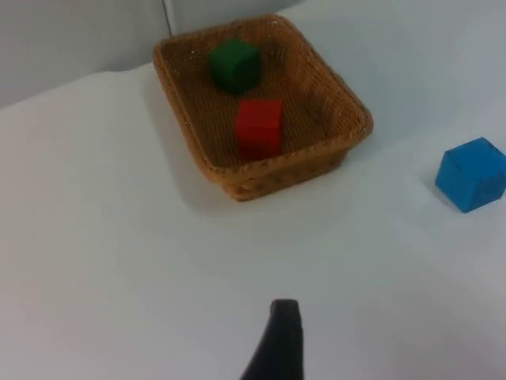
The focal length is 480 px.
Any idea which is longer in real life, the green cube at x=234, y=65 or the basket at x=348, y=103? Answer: The basket
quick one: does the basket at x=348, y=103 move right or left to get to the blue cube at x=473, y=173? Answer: Right
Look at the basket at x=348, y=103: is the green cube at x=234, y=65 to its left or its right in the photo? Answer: Left
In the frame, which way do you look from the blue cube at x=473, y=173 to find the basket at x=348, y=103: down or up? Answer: Up
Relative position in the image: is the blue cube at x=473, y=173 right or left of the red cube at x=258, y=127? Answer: Right
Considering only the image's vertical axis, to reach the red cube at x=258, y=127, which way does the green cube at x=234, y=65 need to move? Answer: Down
